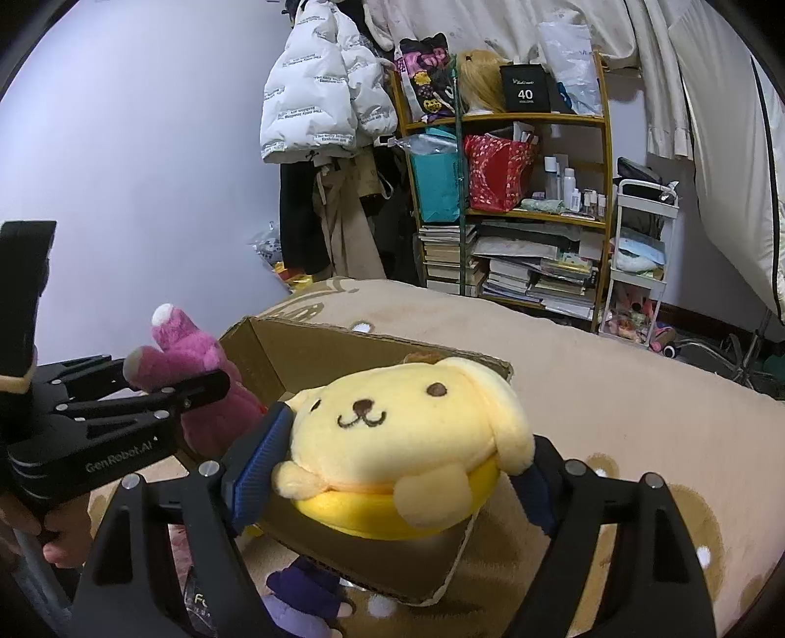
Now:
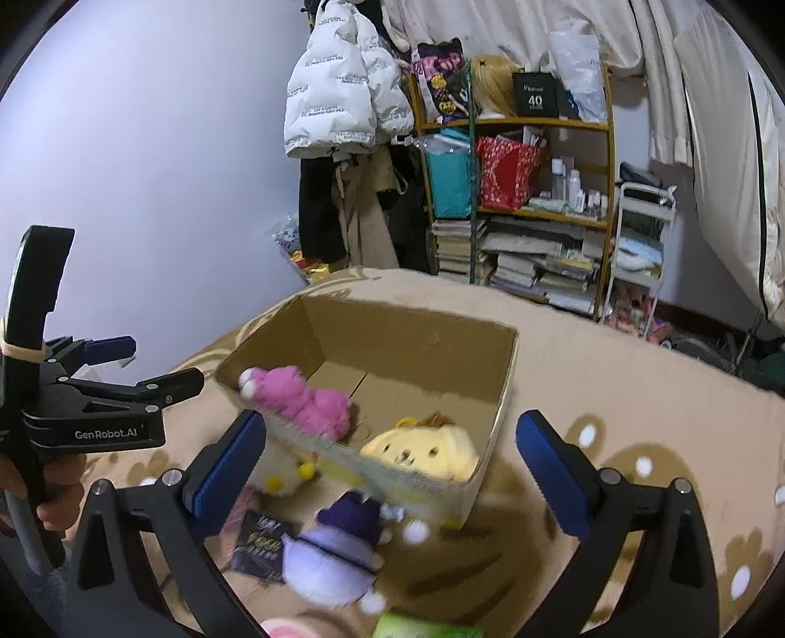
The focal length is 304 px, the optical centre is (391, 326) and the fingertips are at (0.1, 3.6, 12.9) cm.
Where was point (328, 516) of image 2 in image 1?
[278, 583]
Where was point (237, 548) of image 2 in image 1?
[187, 603]
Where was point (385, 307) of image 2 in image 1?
[343, 333]
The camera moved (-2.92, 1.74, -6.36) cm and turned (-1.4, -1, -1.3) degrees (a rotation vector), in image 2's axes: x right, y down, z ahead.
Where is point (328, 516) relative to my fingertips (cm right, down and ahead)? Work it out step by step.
Match in image 1: (278, 583)
Lens distortion: too large to triangulate
Depth by eye ≈ 21.5 cm
Right of the camera ≈ -5.3 cm
Down from the camera ≈ 16.0 cm
From the fingertips = (right, down, depth) − fingertips = (-5.3, 16.0, 21.5) − (0.1, 3.6, 12.9) = (-5.4, 12.4, 8.6) cm
Between the fingers? no
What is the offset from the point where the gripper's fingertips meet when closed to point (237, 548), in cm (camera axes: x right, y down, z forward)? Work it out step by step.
Match in image 1: (187, 603)
Lens distortion: too large to triangulate
Depth by eye ≈ 17.8 cm
Right of the camera ≈ -12.8 cm
Down from the camera ≈ 18.6 cm
From the fingertips = (right, down, depth) − fingertips = (-12.8, 18.6, 17.8) − (0.1, 3.6, 12.9) = (-12.9, 15.0, 4.9) cm
Between the fingers? no
